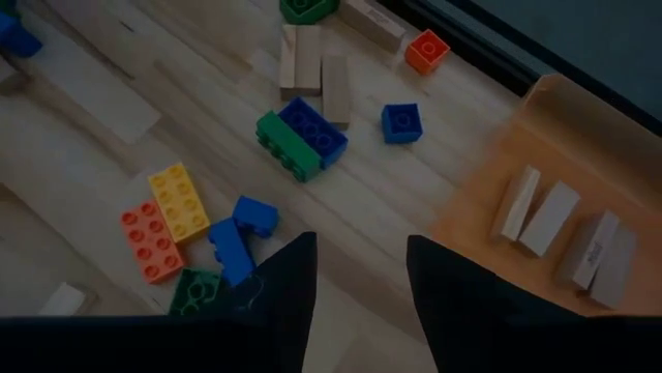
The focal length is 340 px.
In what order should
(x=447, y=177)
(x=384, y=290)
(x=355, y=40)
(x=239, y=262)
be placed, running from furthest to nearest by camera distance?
(x=355, y=40), (x=447, y=177), (x=384, y=290), (x=239, y=262)

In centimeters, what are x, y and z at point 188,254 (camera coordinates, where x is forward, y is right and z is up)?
(28.5, -12.4, -5.7)

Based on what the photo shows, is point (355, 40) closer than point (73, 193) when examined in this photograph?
No

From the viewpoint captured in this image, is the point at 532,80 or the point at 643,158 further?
the point at 532,80

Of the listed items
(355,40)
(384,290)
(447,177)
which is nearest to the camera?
(384,290)

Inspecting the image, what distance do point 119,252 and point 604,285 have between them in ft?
1.370

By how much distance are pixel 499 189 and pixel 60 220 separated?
15.81 inches

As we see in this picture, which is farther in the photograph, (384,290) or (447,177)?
(447,177)

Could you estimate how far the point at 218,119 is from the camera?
326mm

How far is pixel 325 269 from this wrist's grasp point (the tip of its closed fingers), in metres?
0.192

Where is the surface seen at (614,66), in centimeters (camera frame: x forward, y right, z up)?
(142.0, 120.1, 51.7)

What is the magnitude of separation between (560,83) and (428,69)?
0.386ft

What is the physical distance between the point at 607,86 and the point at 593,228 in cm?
148.9

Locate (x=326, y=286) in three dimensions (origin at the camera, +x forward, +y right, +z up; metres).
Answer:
(0.289, -0.007, -0.085)

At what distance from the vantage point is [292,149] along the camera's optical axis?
0.947 feet

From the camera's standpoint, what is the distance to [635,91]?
1.390 metres

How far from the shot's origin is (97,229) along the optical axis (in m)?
0.289

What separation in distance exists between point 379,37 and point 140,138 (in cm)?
26.0

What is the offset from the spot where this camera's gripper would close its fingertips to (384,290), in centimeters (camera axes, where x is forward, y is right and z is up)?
(18.2, 3.3, -7.1)

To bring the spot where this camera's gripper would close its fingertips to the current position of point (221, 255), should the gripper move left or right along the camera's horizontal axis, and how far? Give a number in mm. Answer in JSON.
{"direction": "left", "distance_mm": 97}

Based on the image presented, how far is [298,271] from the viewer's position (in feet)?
0.251

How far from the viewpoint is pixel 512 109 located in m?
0.354

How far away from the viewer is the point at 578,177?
13.11 inches

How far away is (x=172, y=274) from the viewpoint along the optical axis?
27.0 cm

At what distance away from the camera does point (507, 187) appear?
0.327 meters

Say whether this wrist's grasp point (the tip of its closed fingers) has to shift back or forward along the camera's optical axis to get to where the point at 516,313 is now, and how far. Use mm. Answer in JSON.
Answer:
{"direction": "back", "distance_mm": 50}

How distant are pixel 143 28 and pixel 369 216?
0.305m
